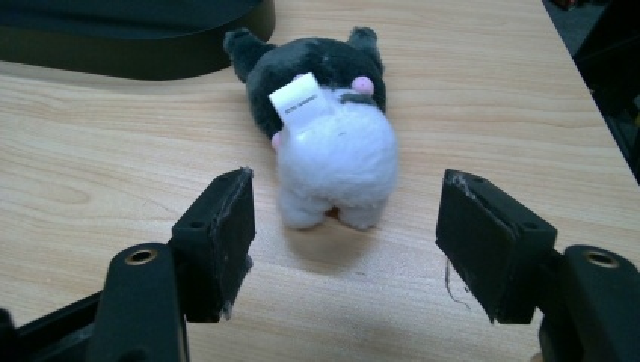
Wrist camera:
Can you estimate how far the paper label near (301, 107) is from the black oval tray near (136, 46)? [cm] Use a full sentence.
The black oval tray near (136, 46) and the paper label near (301, 107) sit about 14.5 cm from each other.
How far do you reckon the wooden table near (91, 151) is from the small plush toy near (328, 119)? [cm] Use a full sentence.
The actual distance between the wooden table near (91, 151) and the small plush toy near (328, 119) is close to 14.5 cm.
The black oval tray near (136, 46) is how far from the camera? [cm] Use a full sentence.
Along the camera's viewing axis, the black oval tray near (136, 46) is 20.0 cm out.
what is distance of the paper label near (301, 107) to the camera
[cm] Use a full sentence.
From the lens, the paper label near (301, 107) is about 11.9 cm away.
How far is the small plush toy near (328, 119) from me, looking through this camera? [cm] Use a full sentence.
The small plush toy near (328, 119) appears at a camera distance of 11.9 cm.
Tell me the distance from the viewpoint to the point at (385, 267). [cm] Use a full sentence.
The camera sees the point at (385, 267) at a depth of 14.2 cm.
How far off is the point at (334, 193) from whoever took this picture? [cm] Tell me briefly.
The point at (334, 193) is at a depth of 12.4 cm.
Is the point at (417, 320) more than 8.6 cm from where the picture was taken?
yes
